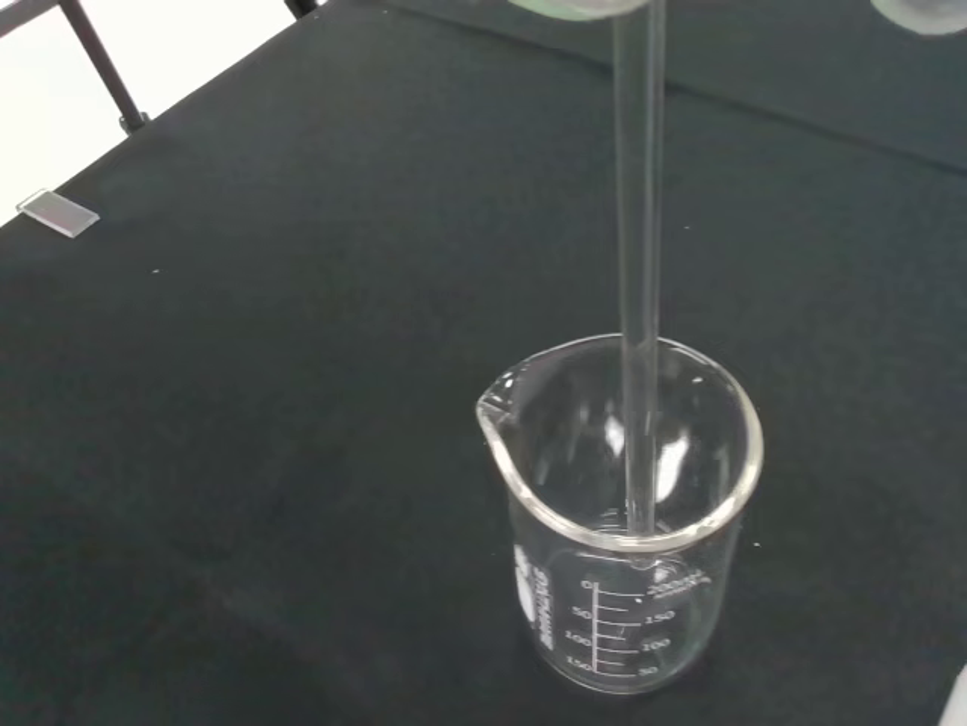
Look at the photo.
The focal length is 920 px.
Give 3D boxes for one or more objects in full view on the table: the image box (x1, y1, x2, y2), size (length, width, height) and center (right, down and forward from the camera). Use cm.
- clear glass beaker: [477, 336, 763, 694]; [6.6, 6.5, 9.5]; [3.9, 4.8, 27.0] cm

